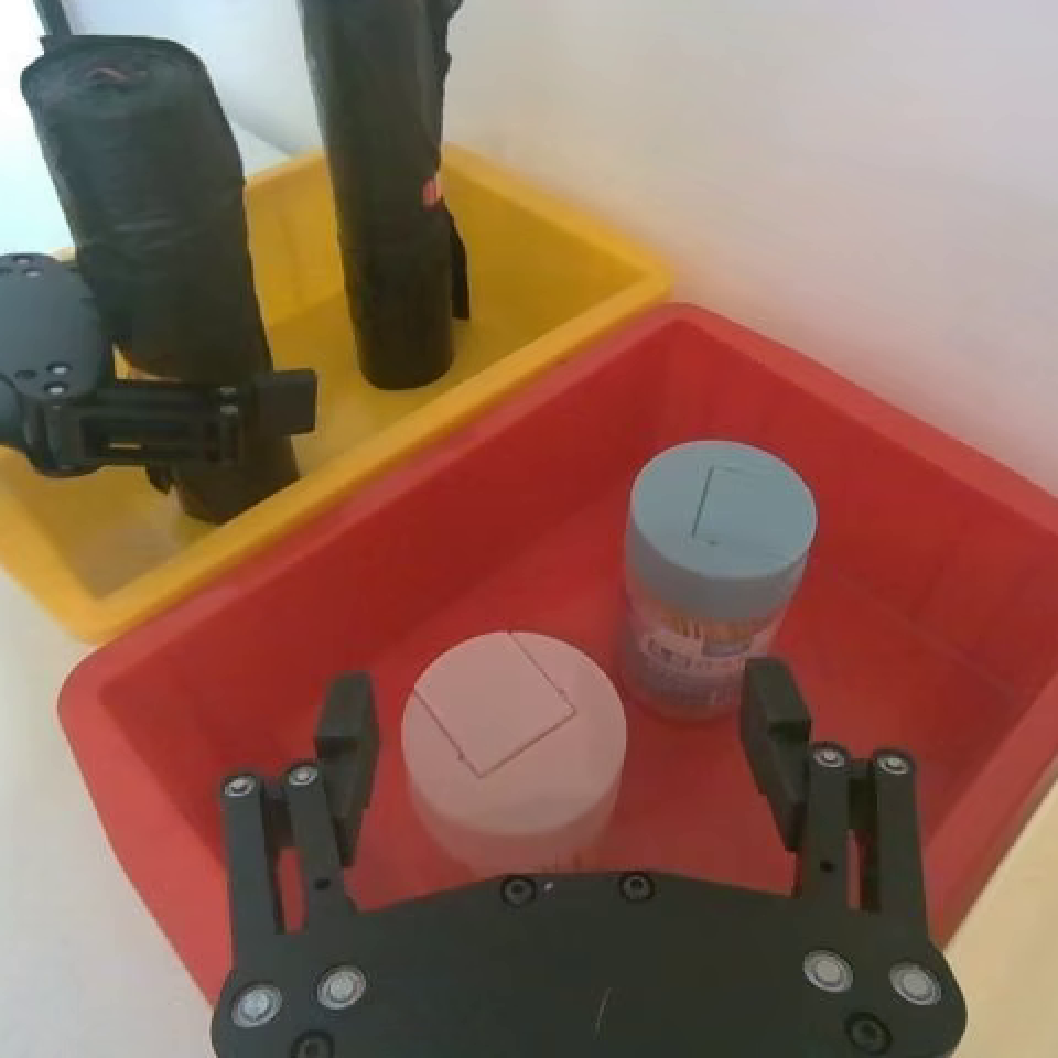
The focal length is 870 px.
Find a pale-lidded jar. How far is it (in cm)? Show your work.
Location: (503, 739)
Endpoints: (404, 755), (626, 745)
Apparent size = sqrt((626 - 404)**2 + (755 - 745)**2) = 222 px
Physical size ~ 4.7 cm
Distance from the camera = focal length * physical size / apparent size = 870 * 4.7 / 222 = 18.4 cm
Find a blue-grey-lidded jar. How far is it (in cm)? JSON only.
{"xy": [719, 532], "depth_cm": 22.0}
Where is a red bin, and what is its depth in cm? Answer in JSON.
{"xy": [1050, 574], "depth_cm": 24.6}
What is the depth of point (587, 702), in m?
0.19
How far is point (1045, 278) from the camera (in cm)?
25.7
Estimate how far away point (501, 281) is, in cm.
37.8
